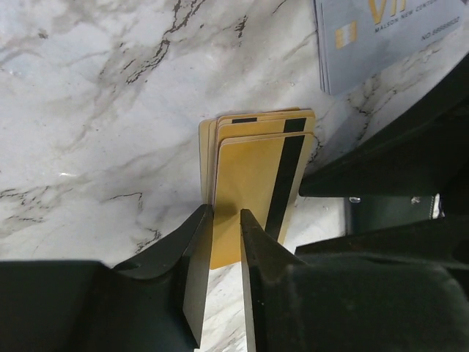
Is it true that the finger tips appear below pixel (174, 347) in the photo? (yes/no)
No

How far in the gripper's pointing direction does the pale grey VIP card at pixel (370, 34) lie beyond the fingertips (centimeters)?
5.4

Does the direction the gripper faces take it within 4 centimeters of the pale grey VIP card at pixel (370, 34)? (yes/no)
No

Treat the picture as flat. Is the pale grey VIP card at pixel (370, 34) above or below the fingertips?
Above

